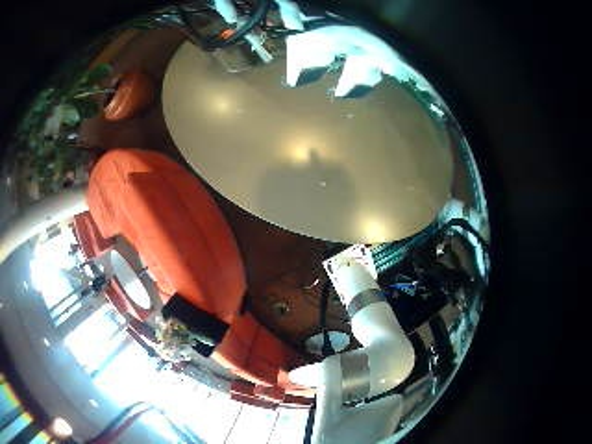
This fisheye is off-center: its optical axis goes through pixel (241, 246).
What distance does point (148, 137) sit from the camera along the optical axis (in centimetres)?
108.9

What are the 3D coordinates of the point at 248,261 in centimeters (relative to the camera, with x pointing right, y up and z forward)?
(6.8, -14.0, 123.4)

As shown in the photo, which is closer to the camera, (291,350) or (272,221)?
(272,221)

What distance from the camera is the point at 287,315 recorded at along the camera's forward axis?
4.420ft

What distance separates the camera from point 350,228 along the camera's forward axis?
234 mm

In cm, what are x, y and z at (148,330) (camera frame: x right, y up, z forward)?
(-260.9, -238.2, 306.6)

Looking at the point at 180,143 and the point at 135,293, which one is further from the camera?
the point at 135,293

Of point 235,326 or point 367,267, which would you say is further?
point 235,326

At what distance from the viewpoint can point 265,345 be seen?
4.273 ft

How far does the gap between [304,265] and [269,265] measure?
0.296 metres

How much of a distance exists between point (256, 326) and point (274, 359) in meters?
0.453

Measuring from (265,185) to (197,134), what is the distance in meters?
0.203

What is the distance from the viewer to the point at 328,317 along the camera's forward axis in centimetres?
115.2

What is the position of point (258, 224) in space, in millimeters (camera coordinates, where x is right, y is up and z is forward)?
(132, 169, 1070)

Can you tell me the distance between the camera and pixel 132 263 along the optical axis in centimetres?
138.5

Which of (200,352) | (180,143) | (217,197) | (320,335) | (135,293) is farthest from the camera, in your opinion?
(135,293)

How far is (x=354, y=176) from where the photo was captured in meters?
0.194

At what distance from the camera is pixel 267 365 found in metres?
1.151

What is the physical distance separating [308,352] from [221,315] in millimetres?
1636

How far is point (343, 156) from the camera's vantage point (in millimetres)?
187

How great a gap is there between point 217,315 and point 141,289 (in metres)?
1.159

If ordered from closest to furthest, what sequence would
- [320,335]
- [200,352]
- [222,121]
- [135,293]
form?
[222,121], [200,352], [320,335], [135,293]

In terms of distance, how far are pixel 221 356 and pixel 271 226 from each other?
1.167 m
